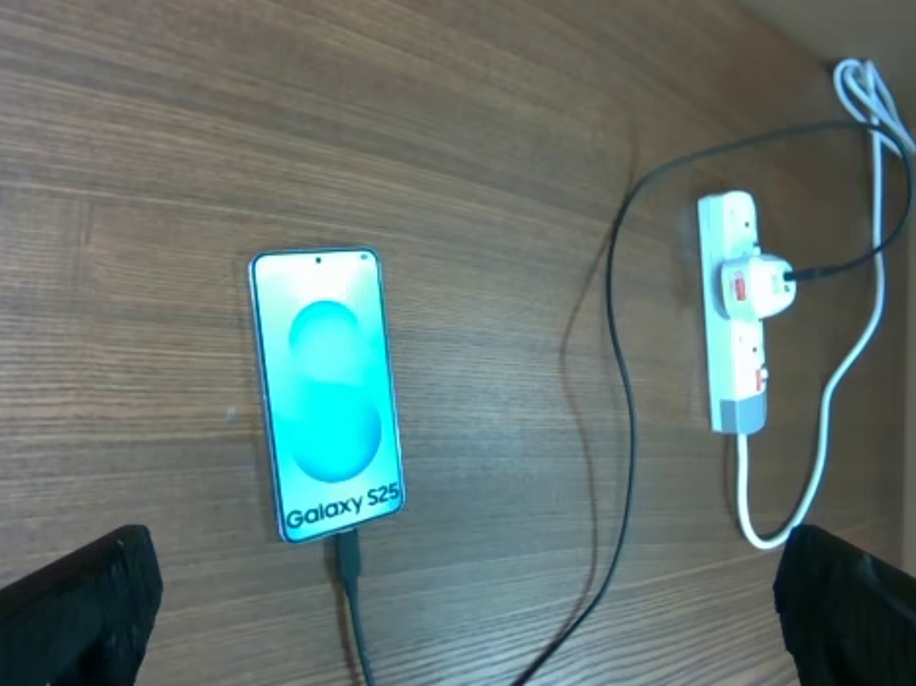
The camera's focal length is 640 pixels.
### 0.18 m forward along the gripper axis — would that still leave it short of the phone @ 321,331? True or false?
true

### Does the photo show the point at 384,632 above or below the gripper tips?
In the photo, the point at 384,632 is below the gripper tips.

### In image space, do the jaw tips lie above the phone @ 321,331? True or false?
False.

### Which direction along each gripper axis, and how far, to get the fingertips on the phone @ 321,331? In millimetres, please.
You'd move 78 mm left, 72 mm down and 225 mm forward.

